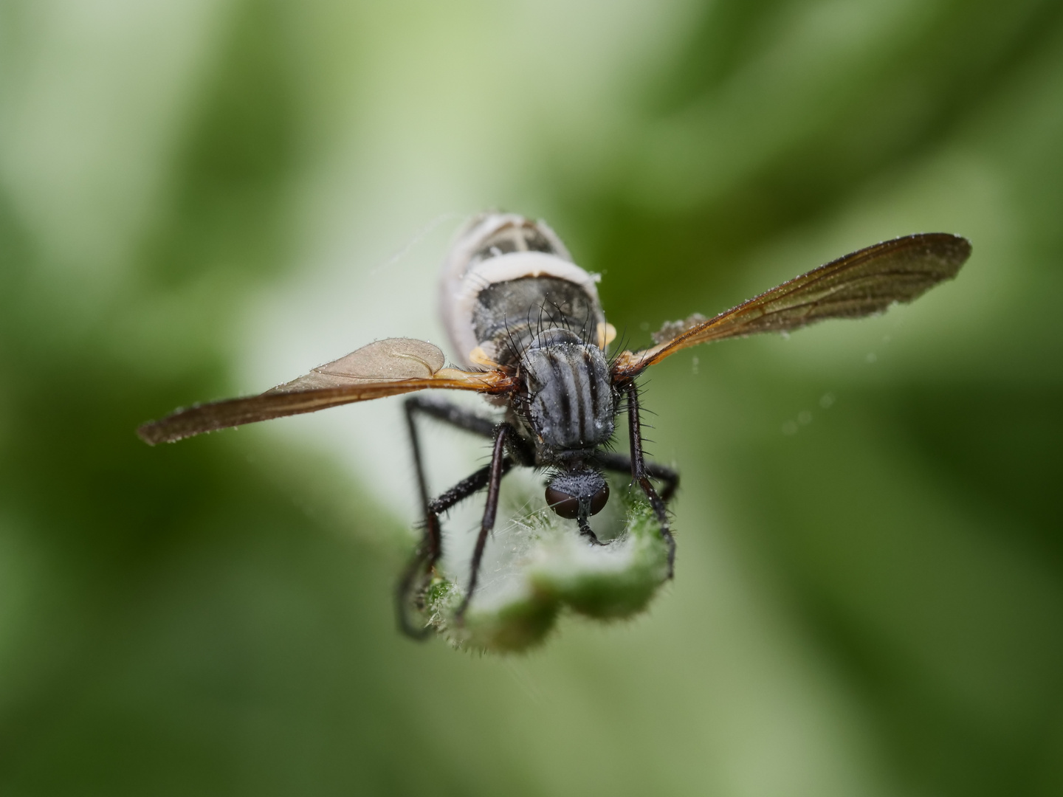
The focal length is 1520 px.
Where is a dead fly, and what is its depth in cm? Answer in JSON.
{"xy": [553, 367], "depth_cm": 3.4}
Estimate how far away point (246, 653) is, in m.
0.042
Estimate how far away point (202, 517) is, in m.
0.043
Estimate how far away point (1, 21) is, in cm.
4.1
